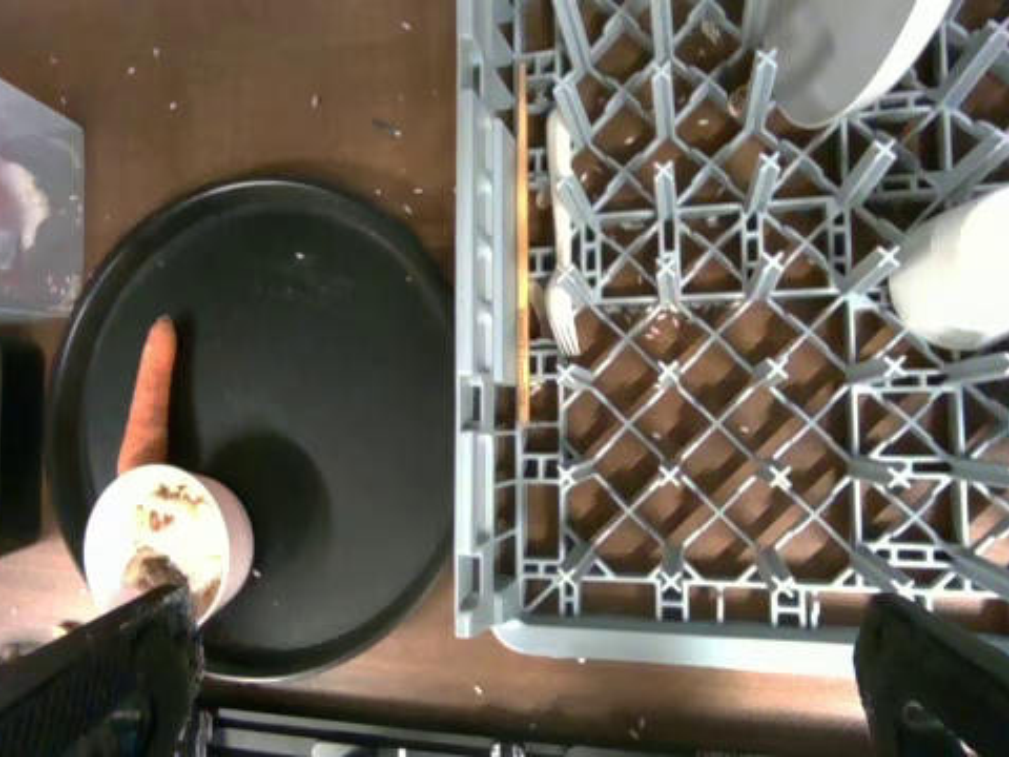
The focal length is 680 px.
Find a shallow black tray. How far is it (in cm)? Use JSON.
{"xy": [297, 284], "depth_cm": 50.5}
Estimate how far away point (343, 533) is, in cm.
48.4
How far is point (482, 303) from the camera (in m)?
0.385
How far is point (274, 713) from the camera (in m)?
0.489
